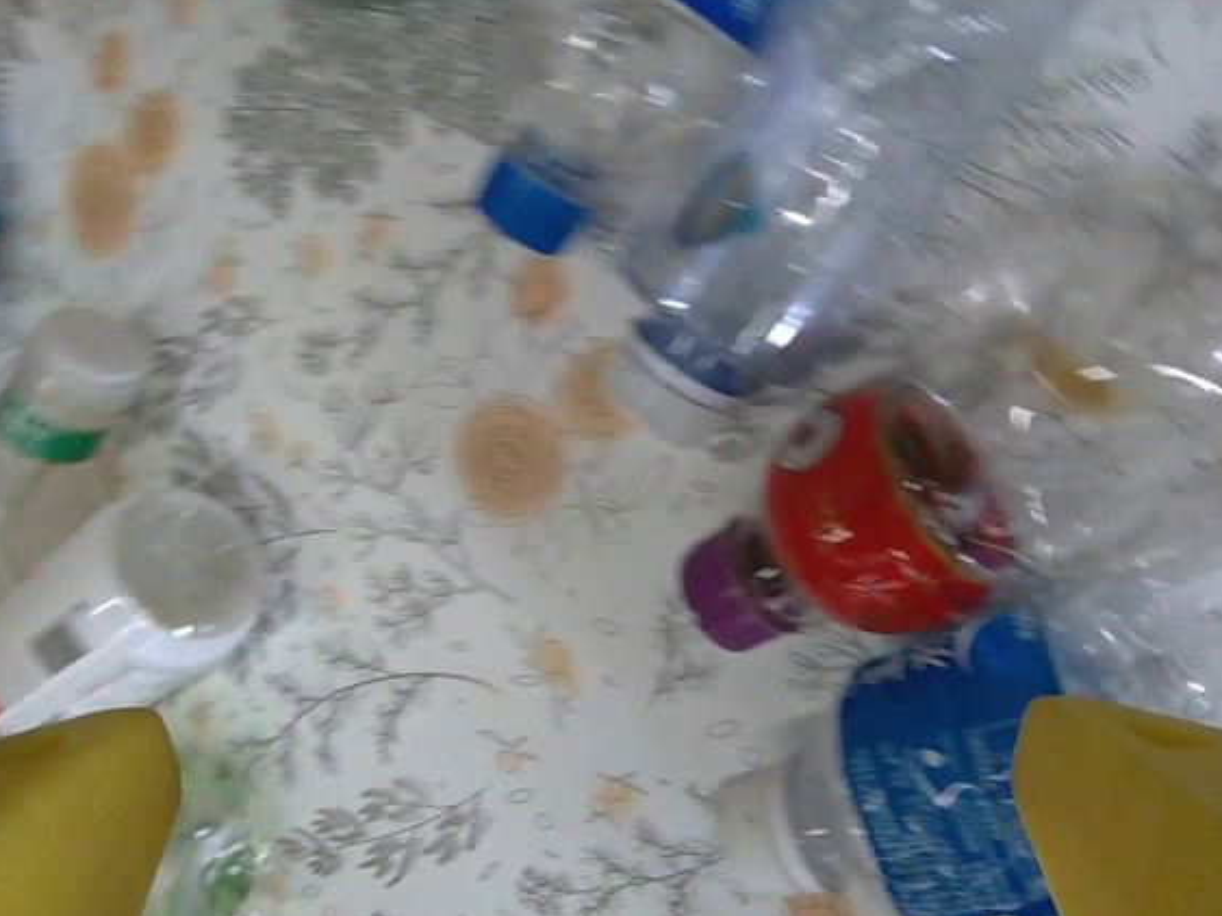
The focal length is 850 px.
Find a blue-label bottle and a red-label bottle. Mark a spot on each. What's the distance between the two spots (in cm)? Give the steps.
Blue-label bottle: pixel (927, 793), depth ~ 16.7 cm
Red-label bottle: pixel (884, 513), depth ~ 17.3 cm
Offset in the image plane ~ 5.6 cm
Depth offset = 17.3 - 16.7 = 0.6 cm
Straight-line distance = sqrt(offset in the image plane**2 + depth offset**2) = sqrt(5.6**2 + 0.6**2) = 5.6 cm
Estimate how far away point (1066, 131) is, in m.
0.197
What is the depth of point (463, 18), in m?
0.266
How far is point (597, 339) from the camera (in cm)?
25.6
